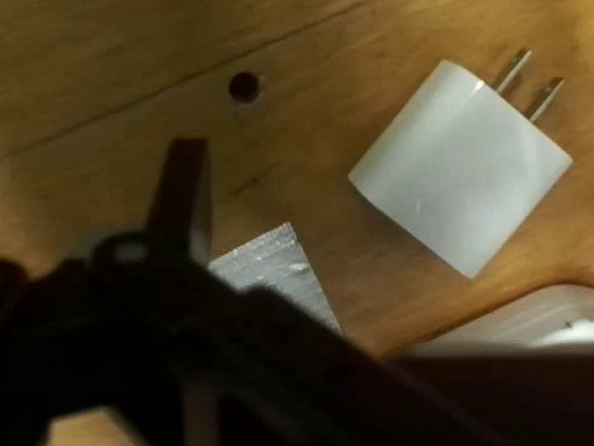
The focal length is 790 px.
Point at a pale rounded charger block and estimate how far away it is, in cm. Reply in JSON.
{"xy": [460, 167], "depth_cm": 22.5}
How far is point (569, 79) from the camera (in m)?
0.234
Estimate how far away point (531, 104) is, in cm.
23.4
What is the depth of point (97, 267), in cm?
10.8
